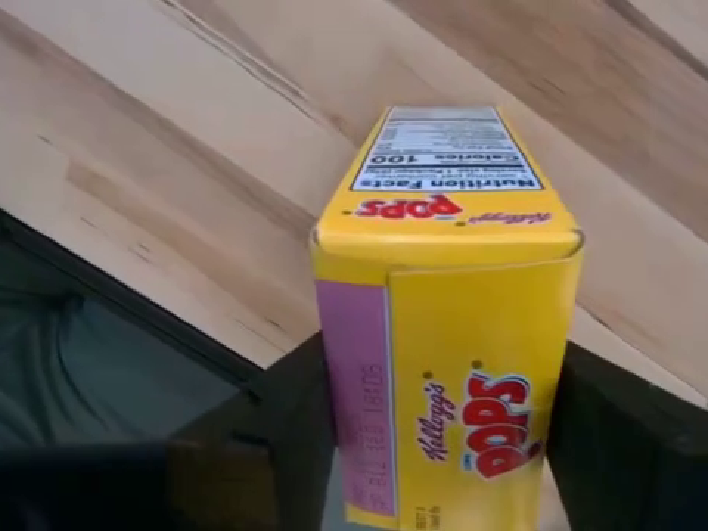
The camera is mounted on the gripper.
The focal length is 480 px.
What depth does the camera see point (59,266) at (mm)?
Approximately 272 mm.
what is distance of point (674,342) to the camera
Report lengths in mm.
Approximately 202 mm.
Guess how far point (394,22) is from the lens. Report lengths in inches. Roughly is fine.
Approximately 7 in.
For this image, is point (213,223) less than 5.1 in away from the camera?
No.
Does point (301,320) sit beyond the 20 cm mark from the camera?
Yes.
